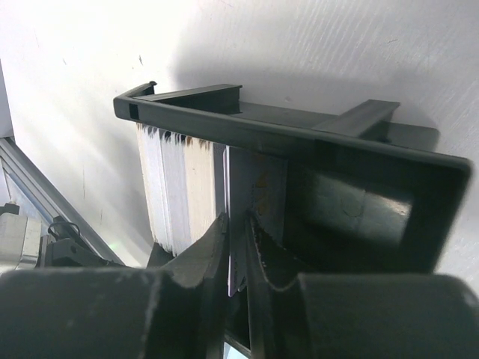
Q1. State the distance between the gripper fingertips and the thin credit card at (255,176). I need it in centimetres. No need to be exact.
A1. approximately 2 cm

